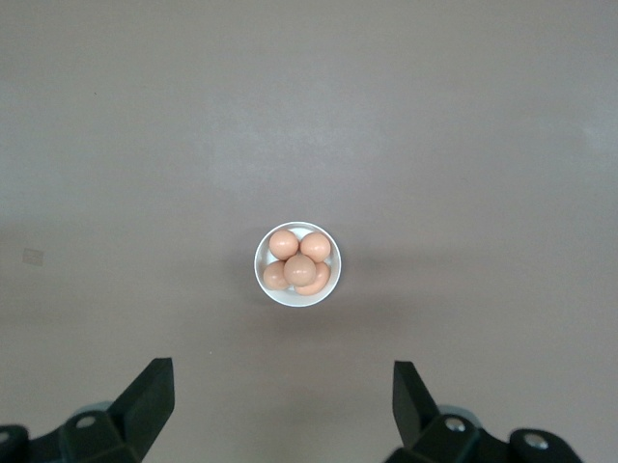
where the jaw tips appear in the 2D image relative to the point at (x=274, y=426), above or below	Above.
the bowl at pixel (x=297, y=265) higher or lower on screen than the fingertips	Higher.
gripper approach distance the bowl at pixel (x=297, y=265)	33 cm.
